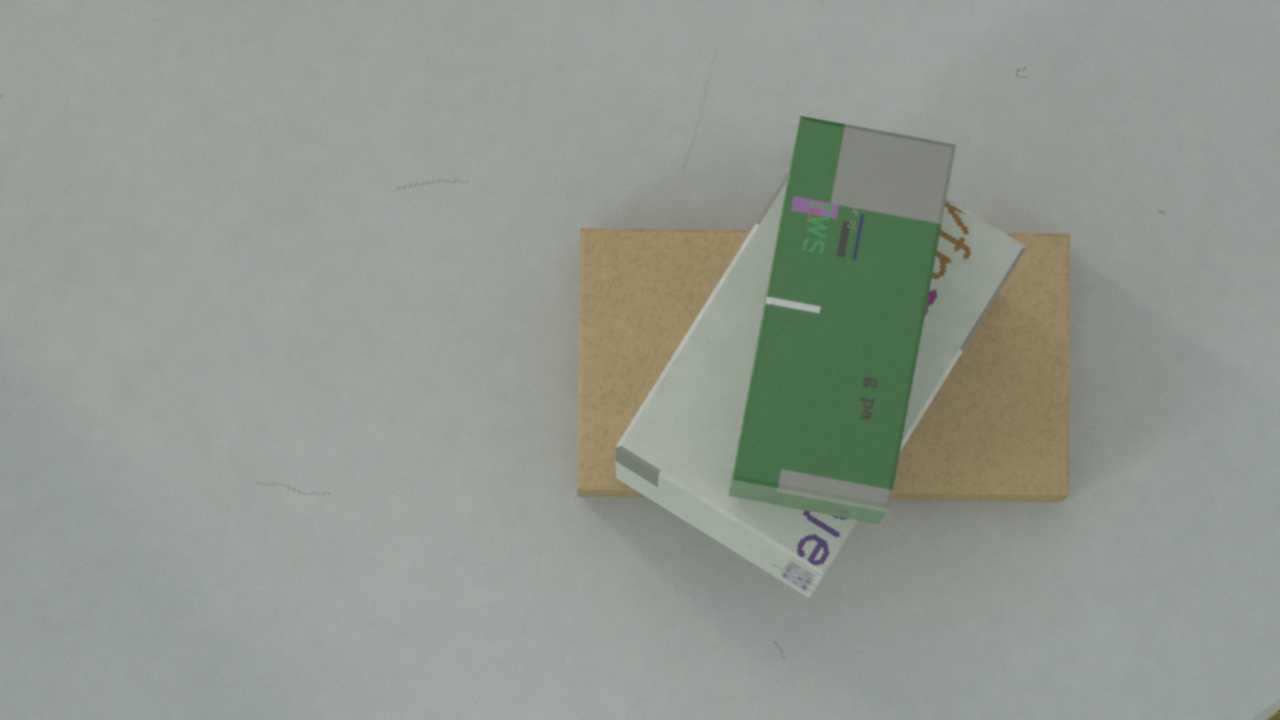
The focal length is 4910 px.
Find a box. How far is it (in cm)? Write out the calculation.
Pixel: (842, 320)
Endpoints: (807, 510), (878, 130)
Size in pixels = sqrt((878 - 807)^2 + (510 - 130)^2) = 387 px
True size ≈ 7.4 cm
Distance = focal length * true size / size in pixels = 4910 * 7.4 / 387 = 93.9 cm
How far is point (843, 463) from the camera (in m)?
0.907
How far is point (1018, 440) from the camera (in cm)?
102.1
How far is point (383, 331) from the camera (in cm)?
104.3
